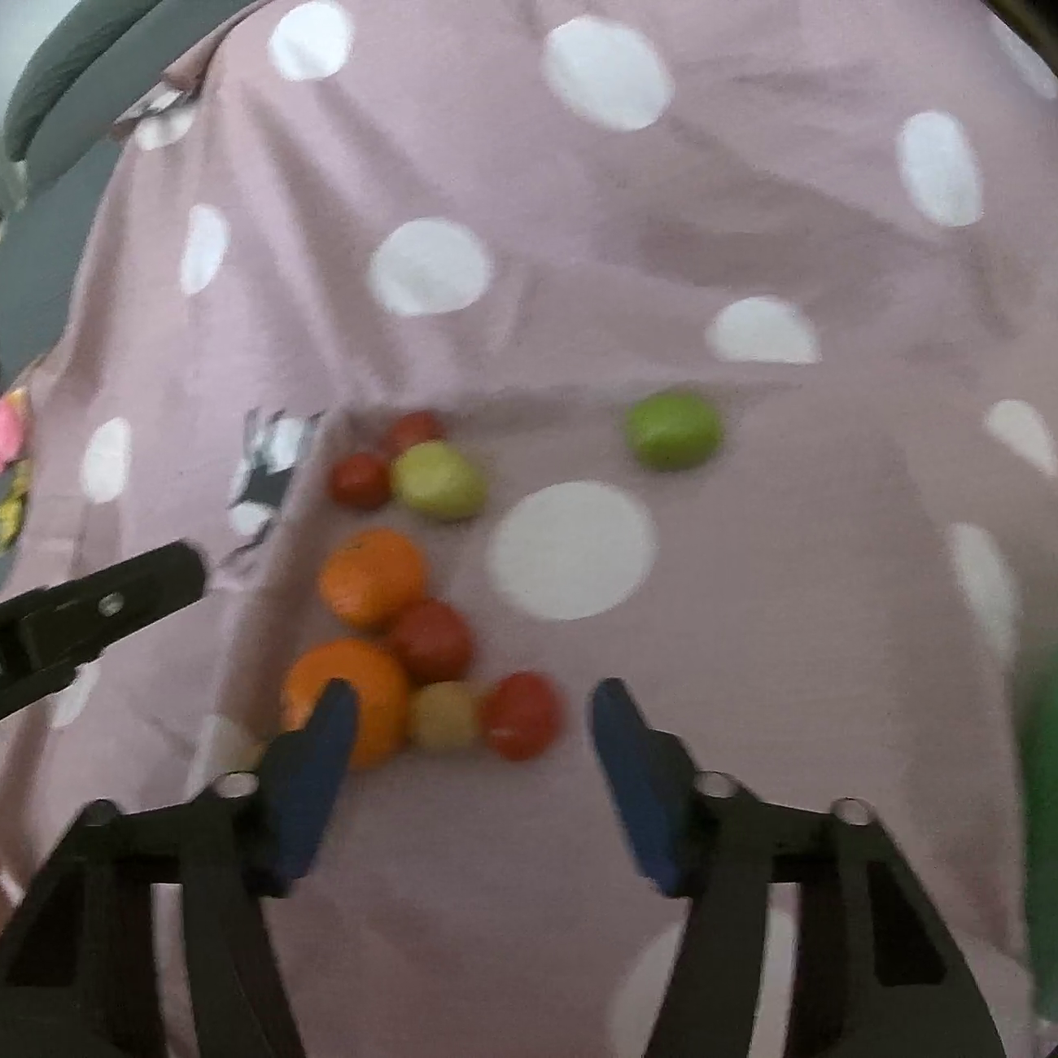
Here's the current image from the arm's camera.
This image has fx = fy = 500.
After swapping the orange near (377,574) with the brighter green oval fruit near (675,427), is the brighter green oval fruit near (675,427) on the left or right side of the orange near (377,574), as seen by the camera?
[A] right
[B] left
B
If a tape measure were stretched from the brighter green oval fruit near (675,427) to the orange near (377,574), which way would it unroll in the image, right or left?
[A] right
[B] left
B
